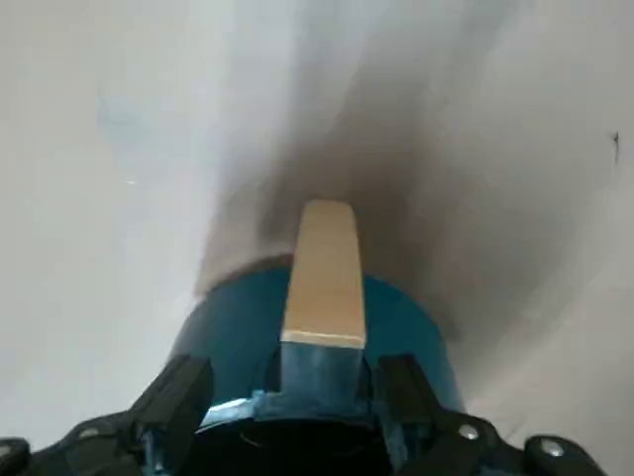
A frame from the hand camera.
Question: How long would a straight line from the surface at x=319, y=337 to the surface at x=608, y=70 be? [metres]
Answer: The distance separating the surface at x=319, y=337 and the surface at x=608, y=70 is roughly 0.216 metres.

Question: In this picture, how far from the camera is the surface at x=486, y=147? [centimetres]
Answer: Relative to the camera, the surface at x=486, y=147 sits at a depth of 23.6 centimetres.

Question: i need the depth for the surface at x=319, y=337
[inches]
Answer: From the viewpoint of this photo, the surface at x=319, y=337 is 6.1 inches away.

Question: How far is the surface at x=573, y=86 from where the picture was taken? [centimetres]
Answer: The surface at x=573, y=86 appears at a camera distance of 21.5 centimetres.

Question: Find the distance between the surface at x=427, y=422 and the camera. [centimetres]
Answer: Measured from the camera, the surface at x=427, y=422 is 9.8 centimetres away.

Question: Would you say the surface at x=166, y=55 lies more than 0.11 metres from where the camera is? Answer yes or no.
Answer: Yes

